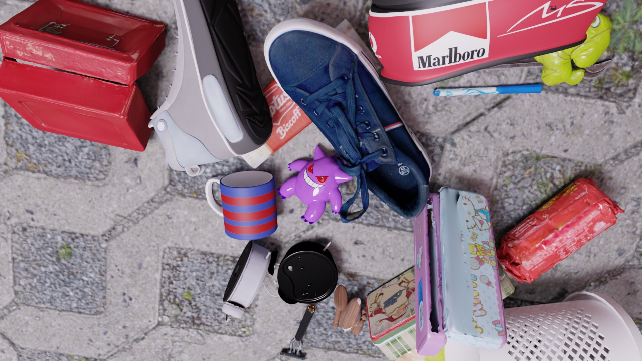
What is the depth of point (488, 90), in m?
0.61
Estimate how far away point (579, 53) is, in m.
0.56
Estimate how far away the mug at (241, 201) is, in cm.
65.0
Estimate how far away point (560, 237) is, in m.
0.60
